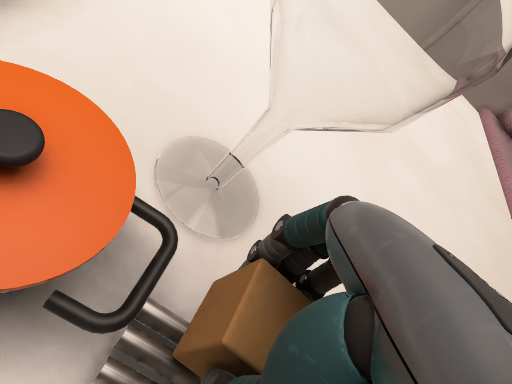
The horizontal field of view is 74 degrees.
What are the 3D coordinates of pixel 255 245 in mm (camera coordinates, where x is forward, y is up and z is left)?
(198, -31, 0)

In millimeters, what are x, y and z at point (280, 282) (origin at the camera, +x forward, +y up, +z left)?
(178, -47, -13)

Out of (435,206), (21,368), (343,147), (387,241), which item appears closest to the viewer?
(387,241)

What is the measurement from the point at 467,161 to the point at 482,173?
0.224ft

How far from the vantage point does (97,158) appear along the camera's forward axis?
185 mm

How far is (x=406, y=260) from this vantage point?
0.094 m

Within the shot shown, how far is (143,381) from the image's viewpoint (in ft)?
0.633

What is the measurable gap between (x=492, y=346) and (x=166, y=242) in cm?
17.4

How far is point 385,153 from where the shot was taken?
0.572 m

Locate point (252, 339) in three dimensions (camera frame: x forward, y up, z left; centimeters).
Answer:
(15.2, -6.6, 0.2)

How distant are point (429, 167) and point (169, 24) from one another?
0.536 meters

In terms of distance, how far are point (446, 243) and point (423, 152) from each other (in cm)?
21.2

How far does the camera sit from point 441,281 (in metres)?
0.085

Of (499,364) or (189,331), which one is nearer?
(499,364)

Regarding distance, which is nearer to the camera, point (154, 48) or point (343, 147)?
point (154, 48)

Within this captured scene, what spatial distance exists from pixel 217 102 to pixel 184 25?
114 mm

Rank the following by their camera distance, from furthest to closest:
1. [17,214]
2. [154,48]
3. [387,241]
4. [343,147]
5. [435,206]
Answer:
1. [435,206]
2. [343,147]
3. [154,48]
4. [17,214]
5. [387,241]

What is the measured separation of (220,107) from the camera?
0.374 m

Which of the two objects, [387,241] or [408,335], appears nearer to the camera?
[408,335]

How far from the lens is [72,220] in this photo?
163mm

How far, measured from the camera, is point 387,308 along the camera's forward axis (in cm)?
8.5

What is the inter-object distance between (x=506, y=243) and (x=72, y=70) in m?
0.838

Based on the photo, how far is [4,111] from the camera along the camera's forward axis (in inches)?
5.87
